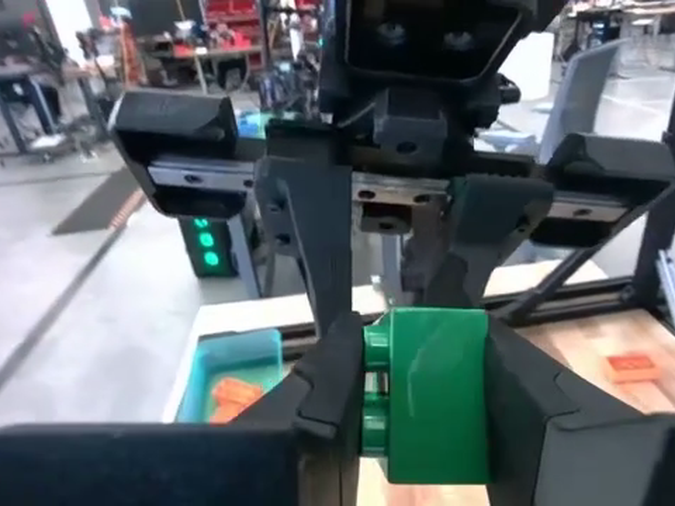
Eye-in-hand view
Work out how far the point at (632, 368) is from the green block near (408, 422). In inches, please.
26.9
What distance is the point at (341, 144) from the camera at in inches?
6.2
depth of the green block near (408, 422)
In inches, please.
3.4
Is the point at (338, 151) or the point at (377, 485) the nearer one?
point at (338, 151)
Is the distance from the camera to the point at (44, 111) smaller than the distance from the camera to the point at (632, 368)? Return a boolean.
False
Could you estimate how far the point at (225, 33) is from the camera in inches?
203.1
If I drew a straight line from the point at (44, 111) to the point at (341, 144), how long would it be in inches?
267.5
Let me know the depth of the point at (42, 85). In inches, please.
225.6
